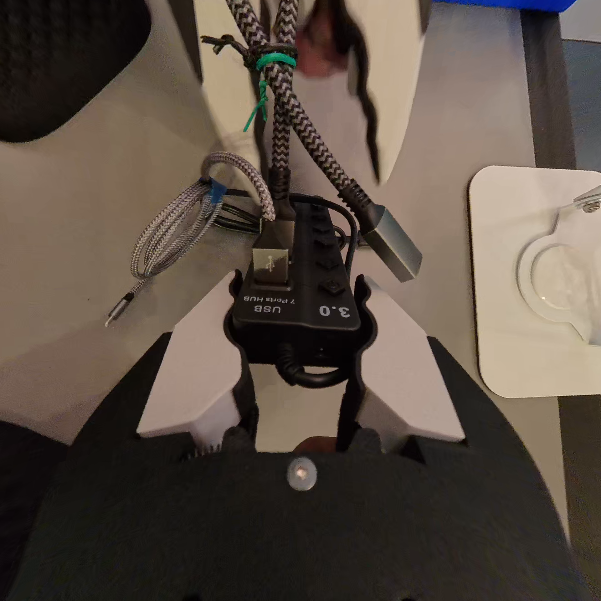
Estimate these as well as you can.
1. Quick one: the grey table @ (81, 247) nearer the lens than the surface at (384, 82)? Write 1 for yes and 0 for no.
0
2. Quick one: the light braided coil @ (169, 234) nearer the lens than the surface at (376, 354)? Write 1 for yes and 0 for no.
0
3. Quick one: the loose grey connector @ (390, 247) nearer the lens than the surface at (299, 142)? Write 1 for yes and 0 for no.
1
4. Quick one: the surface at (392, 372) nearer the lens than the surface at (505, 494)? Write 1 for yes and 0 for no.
0
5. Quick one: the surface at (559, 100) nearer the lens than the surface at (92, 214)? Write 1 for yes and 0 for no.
0
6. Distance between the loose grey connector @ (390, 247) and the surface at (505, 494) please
Roughly 7.7 cm
